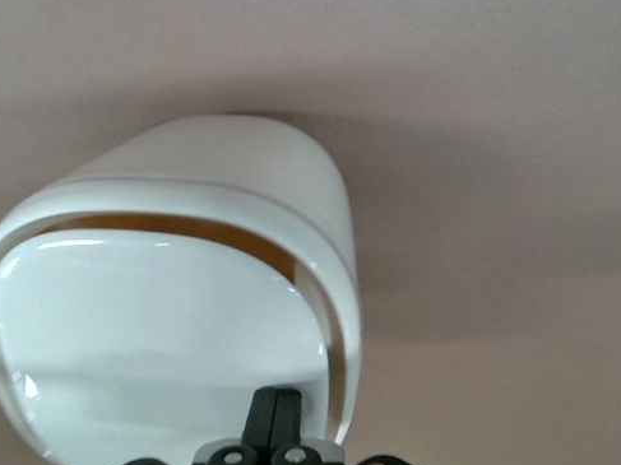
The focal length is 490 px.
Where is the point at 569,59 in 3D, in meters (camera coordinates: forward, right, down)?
(0.240, 0.127, -0.085)

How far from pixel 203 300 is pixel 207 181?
35 mm

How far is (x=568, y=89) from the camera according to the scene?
0.808 feet

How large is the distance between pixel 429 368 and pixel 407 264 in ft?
0.271

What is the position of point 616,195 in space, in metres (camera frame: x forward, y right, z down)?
(0.268, 0.169, -0.020)

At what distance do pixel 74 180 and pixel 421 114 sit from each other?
0.569 feet

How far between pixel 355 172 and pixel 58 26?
170mm

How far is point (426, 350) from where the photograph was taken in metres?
0.321

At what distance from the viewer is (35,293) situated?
152 millimetres

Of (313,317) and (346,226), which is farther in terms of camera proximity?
(346,226)

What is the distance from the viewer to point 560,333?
1.013 feet

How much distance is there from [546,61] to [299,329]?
19.0cm

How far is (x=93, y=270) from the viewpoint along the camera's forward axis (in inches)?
5.77

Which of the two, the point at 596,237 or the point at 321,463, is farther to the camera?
the point at 596,237

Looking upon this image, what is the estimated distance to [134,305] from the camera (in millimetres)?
149

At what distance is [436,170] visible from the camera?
268 mm

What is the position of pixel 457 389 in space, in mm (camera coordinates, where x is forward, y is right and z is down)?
(333, 100, 107)

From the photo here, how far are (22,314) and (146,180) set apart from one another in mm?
61

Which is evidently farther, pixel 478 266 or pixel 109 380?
pixel 478 266

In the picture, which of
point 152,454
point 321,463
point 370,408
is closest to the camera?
point 321,463

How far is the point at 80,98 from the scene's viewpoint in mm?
264

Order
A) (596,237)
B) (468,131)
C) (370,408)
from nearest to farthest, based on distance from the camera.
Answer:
(468,131)
(596,237)
(370,408)

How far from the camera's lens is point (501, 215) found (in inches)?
10.93
